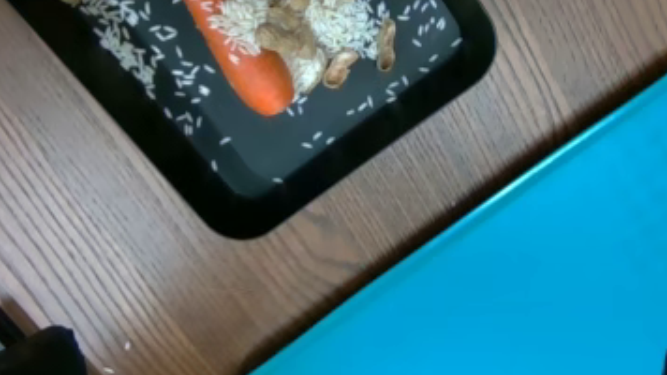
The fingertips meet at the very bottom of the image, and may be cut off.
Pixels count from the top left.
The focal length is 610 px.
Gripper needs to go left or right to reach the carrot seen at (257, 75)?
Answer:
Left.
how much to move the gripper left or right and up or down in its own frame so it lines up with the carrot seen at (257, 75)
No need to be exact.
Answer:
Left by 6 cm; down by 4 cm.
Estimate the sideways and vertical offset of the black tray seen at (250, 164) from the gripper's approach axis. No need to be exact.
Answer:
Left by 7 cm; down by 10 cm.
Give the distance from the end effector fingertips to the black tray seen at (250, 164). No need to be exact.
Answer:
28 cm.
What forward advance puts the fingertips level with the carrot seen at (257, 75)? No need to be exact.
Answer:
24 cm.
